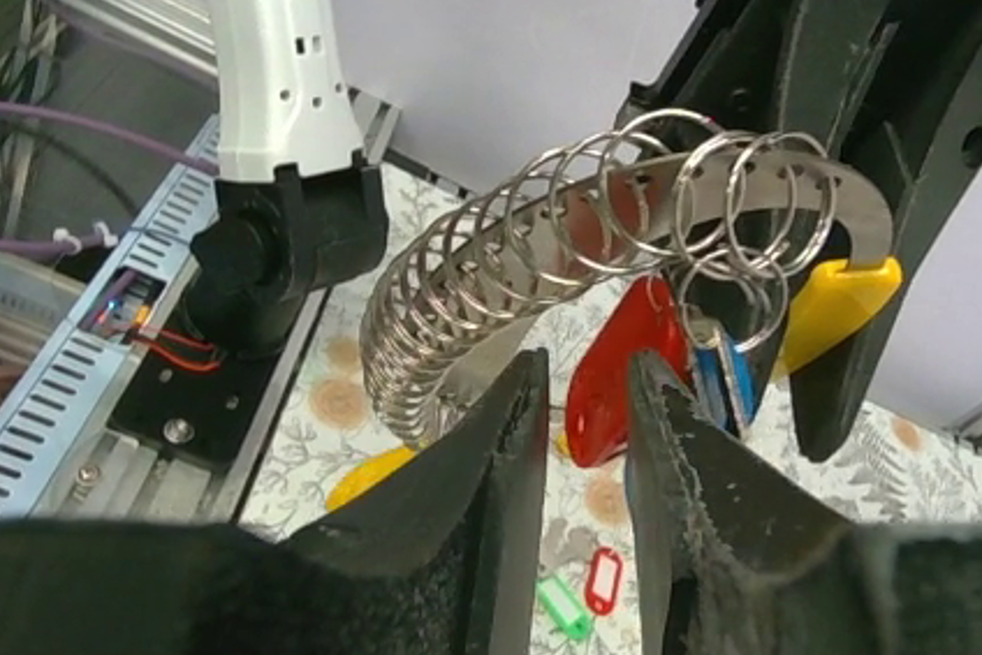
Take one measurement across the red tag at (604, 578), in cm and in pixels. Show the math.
Real size ≈ 4.4 cm
Edges: (595, 614), (611, 551)
Apparent size = sqrt((611 - 595)^2 + (614 - 551)^2) = 65 px
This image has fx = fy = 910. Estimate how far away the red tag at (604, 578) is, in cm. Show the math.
Depth = focal length * real size / apparent size = 910 * 4.4 / 65 = 61.6 cm
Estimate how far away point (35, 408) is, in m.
0.47
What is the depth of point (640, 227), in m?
0.14
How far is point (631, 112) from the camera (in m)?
0.25
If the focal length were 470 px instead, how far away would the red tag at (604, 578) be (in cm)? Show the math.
Depth = focal length * real size / apparent size = 470 * 4.4 / 65 = 31.8 cm
